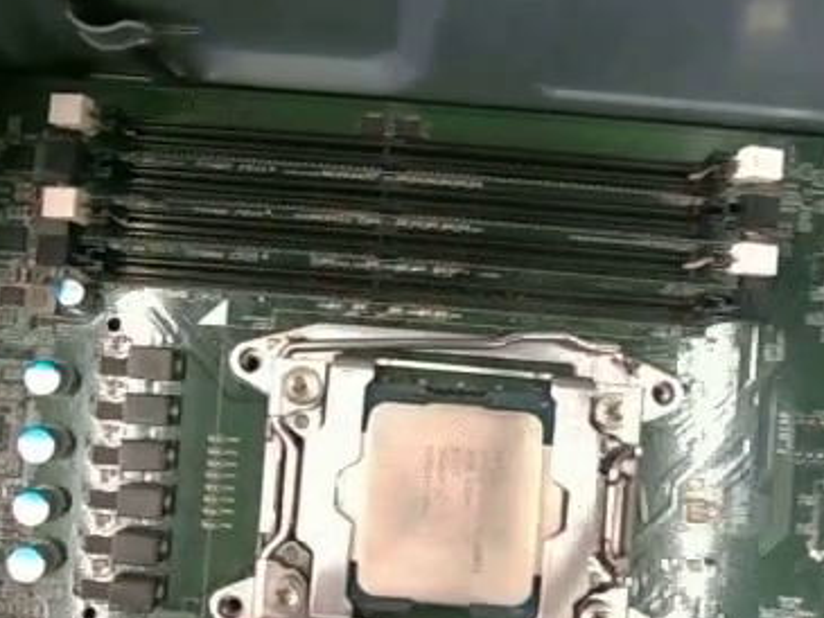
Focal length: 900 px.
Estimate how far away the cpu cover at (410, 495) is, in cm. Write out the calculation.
Physical size ≈ 8.2 cm
Opposite edges: (265, 483), (636, 516)
Size in the image = √((636 − 265)² + (516 − 483)²) = 372 px
Depth = focal length × physical size / size in the image = 900 × 8.2 / 372 = 19.8 cm
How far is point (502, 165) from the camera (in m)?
0.202
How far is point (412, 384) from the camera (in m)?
0.200
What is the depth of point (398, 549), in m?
0.195
